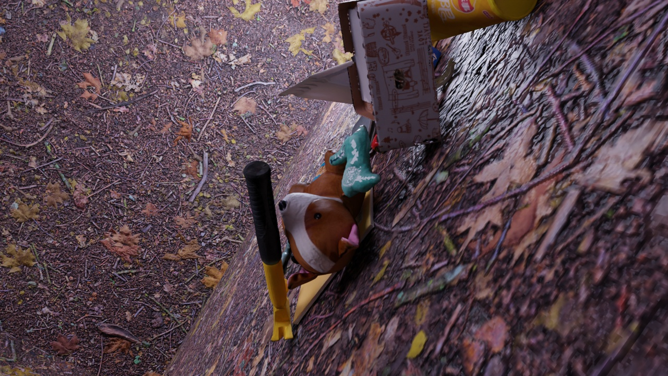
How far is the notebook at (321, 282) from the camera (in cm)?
73.5
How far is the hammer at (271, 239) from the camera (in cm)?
64.2
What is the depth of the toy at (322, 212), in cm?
63.8
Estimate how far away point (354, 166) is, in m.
0.579
